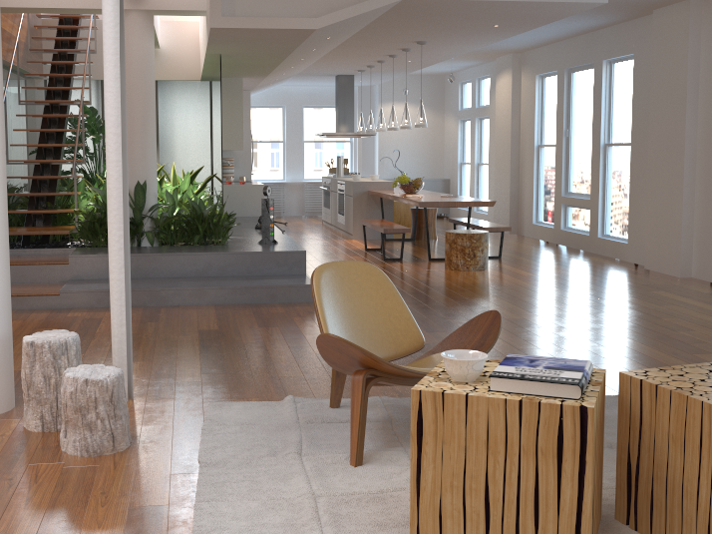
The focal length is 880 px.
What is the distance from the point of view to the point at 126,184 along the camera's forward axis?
4400mm

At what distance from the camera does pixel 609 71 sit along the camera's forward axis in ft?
35.1

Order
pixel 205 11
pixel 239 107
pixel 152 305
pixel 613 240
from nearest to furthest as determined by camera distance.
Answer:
pixel 152 305
pixel 205 11
pixel 613 240
pixel 239 107

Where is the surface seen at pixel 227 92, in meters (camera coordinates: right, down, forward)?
(-1.74, -2.37, 11.88)

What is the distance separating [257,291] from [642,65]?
5.23m

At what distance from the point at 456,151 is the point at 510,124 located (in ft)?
10.2

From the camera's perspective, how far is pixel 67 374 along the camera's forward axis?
3.68 meters

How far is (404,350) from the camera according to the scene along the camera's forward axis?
164 inches

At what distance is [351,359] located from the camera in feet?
12.0

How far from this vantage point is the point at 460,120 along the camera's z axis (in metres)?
16.3

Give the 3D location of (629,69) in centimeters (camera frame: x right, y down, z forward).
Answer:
(315, -228, 1031)

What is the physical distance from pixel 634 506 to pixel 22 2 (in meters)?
6.99

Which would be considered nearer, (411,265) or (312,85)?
(411,265)

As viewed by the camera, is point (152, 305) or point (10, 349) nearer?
point (10, 349)

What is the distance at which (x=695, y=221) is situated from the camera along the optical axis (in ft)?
29.2

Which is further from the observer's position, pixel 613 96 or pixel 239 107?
pixel 239 107

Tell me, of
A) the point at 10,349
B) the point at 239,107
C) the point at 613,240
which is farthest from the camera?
the point at 239,107

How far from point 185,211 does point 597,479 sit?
6.38m

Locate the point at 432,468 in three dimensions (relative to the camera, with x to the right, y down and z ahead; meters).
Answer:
(0.24, 0.63, 2.81)

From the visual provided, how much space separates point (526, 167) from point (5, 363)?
10064mm

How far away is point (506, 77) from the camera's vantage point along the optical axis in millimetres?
13509

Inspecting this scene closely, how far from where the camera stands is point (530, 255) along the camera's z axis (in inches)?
428

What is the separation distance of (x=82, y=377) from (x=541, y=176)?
33.0 ft
